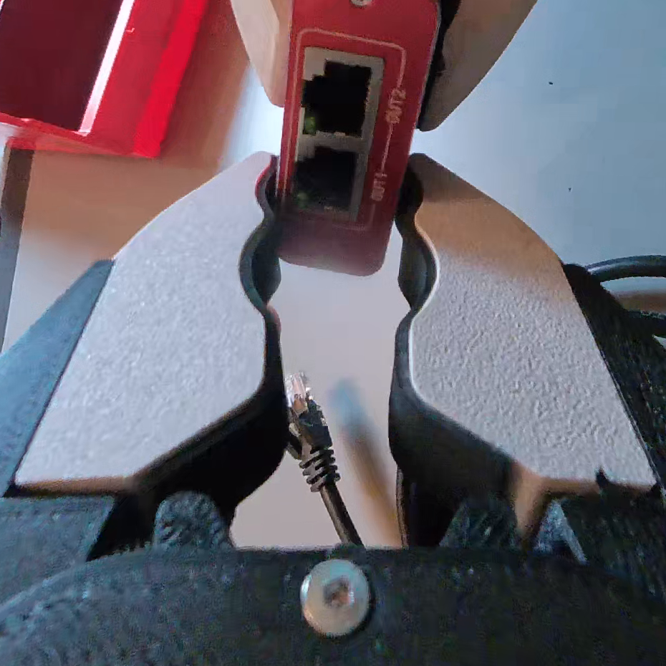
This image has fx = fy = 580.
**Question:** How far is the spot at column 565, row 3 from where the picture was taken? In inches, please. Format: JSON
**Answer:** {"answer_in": 7.1}

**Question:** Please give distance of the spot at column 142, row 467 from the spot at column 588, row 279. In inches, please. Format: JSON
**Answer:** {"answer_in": 2.7}

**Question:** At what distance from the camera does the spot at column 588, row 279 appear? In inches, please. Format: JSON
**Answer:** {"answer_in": 3.6}

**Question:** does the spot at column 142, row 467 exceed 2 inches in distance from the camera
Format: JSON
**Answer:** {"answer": true}

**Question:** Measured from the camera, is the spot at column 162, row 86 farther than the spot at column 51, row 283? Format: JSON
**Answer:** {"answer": false}

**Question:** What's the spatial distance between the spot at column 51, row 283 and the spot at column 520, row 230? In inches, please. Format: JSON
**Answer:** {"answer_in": 14.5}

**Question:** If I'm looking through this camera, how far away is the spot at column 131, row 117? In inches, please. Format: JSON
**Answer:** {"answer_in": 11.4}

